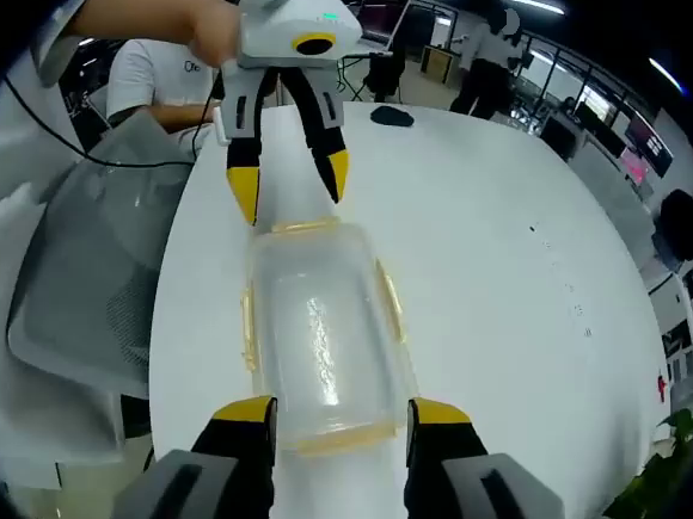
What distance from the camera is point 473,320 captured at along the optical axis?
26.0cm

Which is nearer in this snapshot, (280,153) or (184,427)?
(184,427)

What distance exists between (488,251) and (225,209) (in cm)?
38.4

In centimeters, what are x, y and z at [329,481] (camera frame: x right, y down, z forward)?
(-1.3, 19.5, 15.7)

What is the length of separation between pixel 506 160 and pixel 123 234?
0.789m

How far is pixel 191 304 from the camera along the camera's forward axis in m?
0.245

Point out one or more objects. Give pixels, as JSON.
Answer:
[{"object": "grey mesh office chair", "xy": [91, 271]}]

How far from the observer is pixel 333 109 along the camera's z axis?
0.629 feet

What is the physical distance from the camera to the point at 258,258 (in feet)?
0.942

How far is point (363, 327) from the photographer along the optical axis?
0.815ft

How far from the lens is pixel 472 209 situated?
1.221 feet

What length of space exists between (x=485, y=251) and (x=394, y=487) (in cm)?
31.6

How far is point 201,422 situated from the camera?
17.4 centimetres

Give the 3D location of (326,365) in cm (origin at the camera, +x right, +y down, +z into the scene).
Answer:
(-1.8, 10.1, 22.4)

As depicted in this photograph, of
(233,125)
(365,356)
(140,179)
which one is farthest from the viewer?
(140,179)

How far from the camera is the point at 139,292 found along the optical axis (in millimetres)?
251
